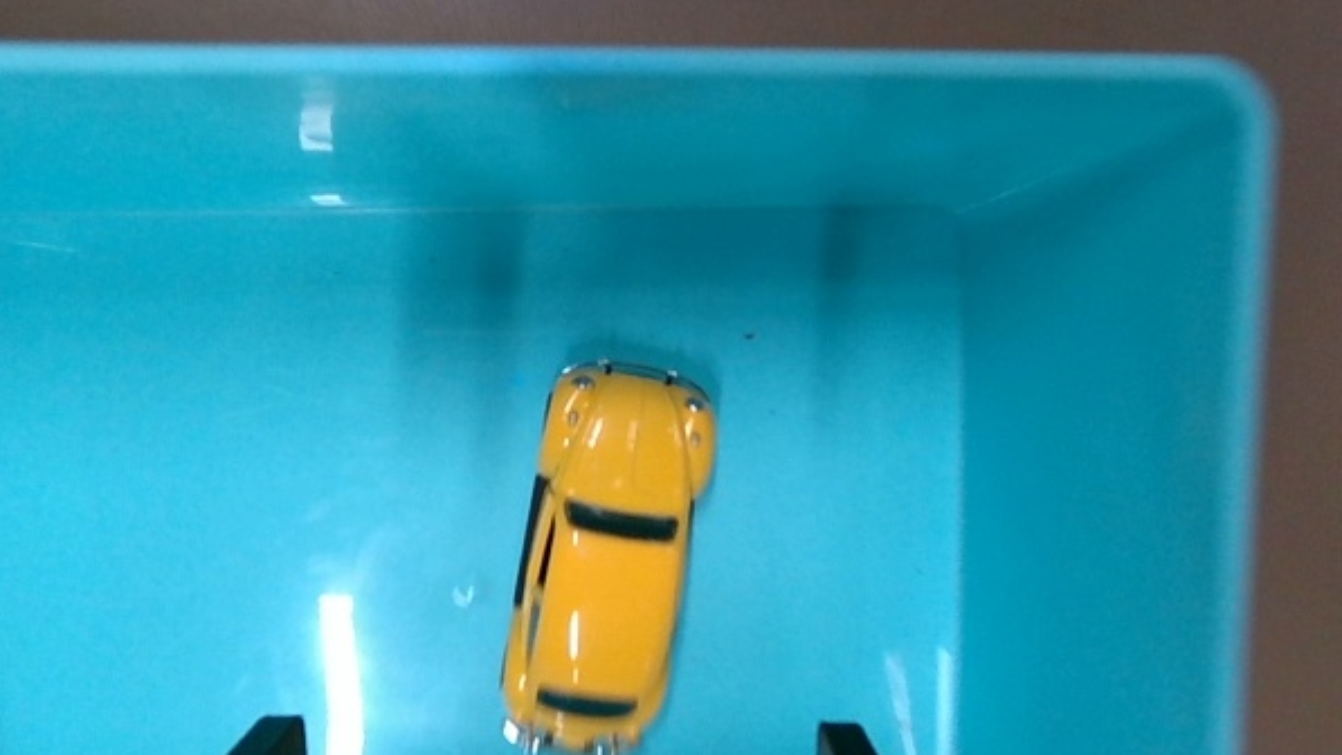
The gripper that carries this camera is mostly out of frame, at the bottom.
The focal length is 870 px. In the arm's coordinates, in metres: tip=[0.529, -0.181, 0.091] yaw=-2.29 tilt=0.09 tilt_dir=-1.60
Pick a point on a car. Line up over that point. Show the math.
Car: pixel (608, 556)
Spot straight below the gripper: (568, 636)
Offset right in the image ≈ 0.011 m
Offset up in the image ≈ 0.021 m
Image right, in the arm's axes = (cos(yaw), sin(yaw)) = (cos(-2.29), sin(-2.29)) = (-0.659, -0.752)
Image up, in the arm's axes = (-sin(yaw), cos(yaw)) = (0.752, -0.659)
Move = offset right · image right + offset up · image up = 0.011 · (-0.659, -0.752) + 0.021 · (0.752, -0.659) = (0.009, -0.022) m
Goal = tip + move = (0.529, -0.181) + (0.009, -0.022) = (0.538, -0.203) m
Distance to move = √(0.009² + (-0.022)²) = 0.024 m
Lined up before the move (within 0.02 m)? 0.024 ≥ 0.02, so no
